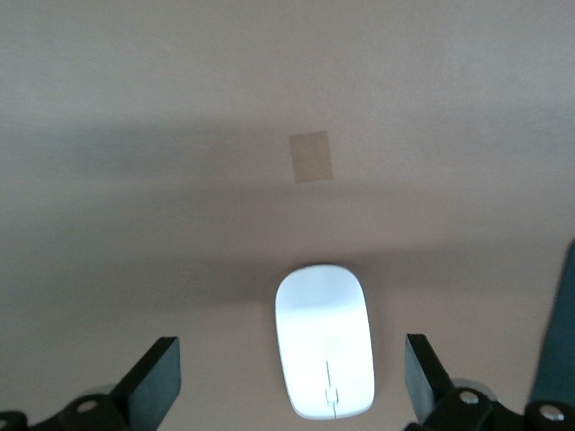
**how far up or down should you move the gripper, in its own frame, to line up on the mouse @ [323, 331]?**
3 cm down.

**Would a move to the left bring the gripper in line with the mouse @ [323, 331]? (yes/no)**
No.

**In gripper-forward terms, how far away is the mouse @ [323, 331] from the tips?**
8 cm forward.

